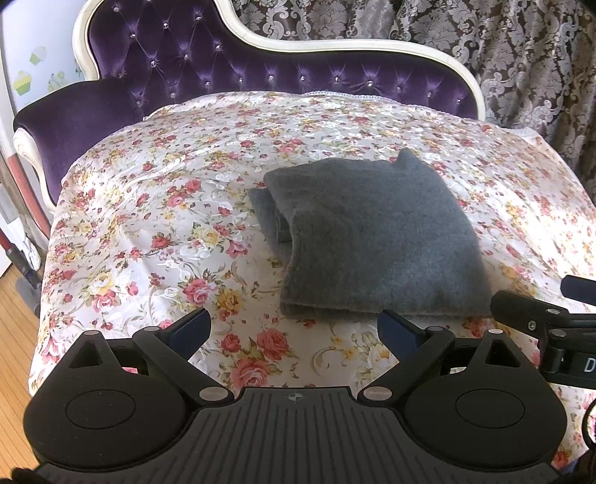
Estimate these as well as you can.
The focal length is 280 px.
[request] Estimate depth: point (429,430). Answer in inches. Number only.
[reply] 1.7
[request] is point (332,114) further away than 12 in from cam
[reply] Yes
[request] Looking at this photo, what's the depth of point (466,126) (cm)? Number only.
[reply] 59.6
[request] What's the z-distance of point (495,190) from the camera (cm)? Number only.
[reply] 37.9
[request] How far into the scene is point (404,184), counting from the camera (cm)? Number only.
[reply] 27.9
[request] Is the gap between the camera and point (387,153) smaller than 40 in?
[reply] Yes
